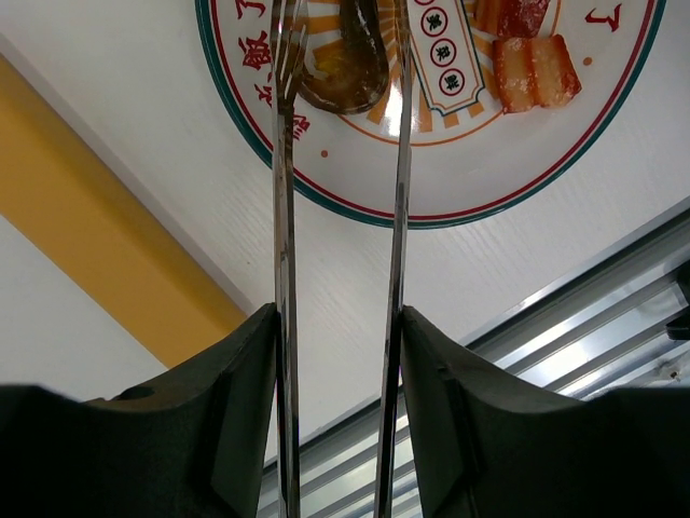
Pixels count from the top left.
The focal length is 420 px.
[request] Please tell me the depth of point (102, 41) as seen from the camera.
A. 33 centimeters
B. 20 centimeters
C. 7 centimeters
D. 12 centimeters
[reply] B
[request] Please tell me the depth of point (608, 283) as seen from the camera.
A. 26 centimeters
B. 12 centimeters
C. 8 centimeters
D. 18 centimeters
[reply] A
[request] Please tell me the depth of point (102, 161) as seen from the camera.
A. 15 centimeters
B. 49 centimeters
C. 22 centimeters
D. 33 centimeters
[reply] C
[request] Please tell me the depth of point (470, 289) as seen from the camera.
A. 25 centimeters
B. 122 centimeters
C. 12 centimeters
D. 56 centimeters
[reply] A
[request] Please tell me the depth of point (535, 193) as seen from the camera.
A. 21 centimeters
B. 40 centimeters
C. 11 centimeters
[reply] A
[request] Please tell me the depth of point (38, 241) as seen from the camera.
A. 21 centimeters
B. 86 centimeters
C. 43 centimeters
[reply] A
